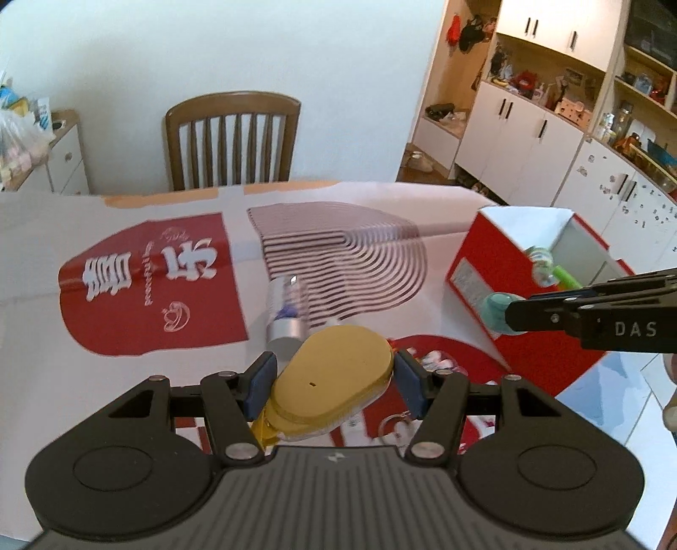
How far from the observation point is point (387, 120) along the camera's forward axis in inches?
46.69

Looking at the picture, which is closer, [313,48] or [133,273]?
[133,273]

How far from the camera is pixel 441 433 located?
6.5cm

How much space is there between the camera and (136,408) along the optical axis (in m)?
0.08

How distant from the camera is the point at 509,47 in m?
1.75

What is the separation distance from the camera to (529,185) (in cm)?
188.0

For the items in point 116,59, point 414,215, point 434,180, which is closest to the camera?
point 414,215

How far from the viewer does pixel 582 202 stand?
59.61 inches

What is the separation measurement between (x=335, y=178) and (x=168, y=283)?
1.10 meters

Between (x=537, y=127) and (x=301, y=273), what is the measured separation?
2.23 meters

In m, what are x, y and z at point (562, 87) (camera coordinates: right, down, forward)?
(1.724, -1.476, 1.584)

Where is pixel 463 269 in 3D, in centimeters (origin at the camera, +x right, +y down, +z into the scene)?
(15.6, -1.5, 36.2)

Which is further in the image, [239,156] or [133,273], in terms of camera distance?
[239,156]

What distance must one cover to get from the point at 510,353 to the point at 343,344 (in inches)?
9.88

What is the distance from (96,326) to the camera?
0.25 m

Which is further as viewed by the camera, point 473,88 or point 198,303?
point 473,88

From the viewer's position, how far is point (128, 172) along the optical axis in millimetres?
901

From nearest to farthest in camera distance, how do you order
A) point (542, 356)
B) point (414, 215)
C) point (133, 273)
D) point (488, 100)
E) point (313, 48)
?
point (542, 356) < point (133, 273) < point (414, 215) < point (313, 48) < point (488, 100)

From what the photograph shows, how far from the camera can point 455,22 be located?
2031mm

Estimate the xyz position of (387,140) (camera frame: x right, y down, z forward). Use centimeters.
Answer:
(22.9, -61.1, 126.3)

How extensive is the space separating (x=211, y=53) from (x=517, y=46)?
2.38 meters

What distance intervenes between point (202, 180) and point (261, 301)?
2.946ft

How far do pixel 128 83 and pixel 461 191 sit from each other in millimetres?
1022
